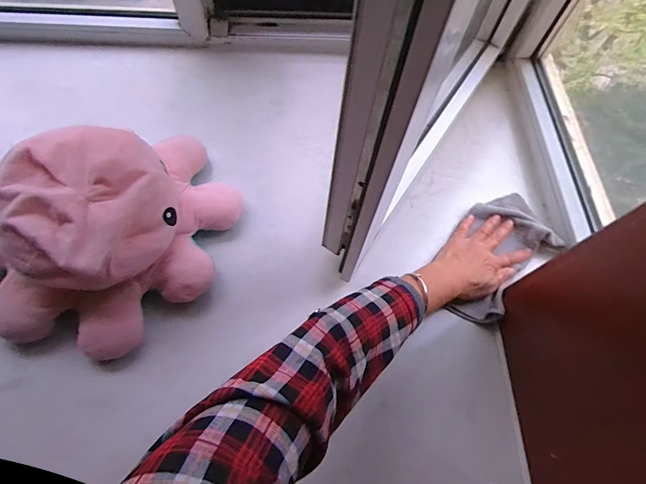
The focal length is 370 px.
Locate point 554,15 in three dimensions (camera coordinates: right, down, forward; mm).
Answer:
(381, -374, 627)

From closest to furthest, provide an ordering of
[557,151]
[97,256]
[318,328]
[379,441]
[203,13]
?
[318,328] → [97,256] → [379,441] → [557,151] → [203,13]

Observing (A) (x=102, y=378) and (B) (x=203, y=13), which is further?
(B) (x=203, y=13)

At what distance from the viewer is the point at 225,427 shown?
0.244 metres

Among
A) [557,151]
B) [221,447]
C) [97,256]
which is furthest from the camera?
[557,151]

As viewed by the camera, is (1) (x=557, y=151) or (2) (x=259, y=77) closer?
(1) (x=557, y=151)

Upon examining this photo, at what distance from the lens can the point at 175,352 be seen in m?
0.492

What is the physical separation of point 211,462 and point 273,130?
53.9 centimetres

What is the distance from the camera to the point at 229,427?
0.803 ft

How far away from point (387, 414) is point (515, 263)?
0.282m

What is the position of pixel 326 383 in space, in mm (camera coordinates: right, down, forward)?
(3, 115, 304)

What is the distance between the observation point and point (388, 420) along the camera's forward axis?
1.496 ft

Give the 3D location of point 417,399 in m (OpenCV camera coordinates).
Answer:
(0.117, 0.194, 0.463)

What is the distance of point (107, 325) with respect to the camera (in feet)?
1.520

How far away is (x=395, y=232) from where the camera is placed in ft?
1.857

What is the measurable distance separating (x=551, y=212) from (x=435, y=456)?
0.401 metres

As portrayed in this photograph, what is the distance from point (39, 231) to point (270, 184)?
31.1cm

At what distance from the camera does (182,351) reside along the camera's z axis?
49.4 cm

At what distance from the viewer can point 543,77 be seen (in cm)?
66.8

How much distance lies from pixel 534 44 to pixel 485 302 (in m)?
0.483

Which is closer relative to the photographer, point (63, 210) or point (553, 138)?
point (63, 210)

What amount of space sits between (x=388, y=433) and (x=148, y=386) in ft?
1.007

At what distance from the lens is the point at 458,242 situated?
21.23 inches
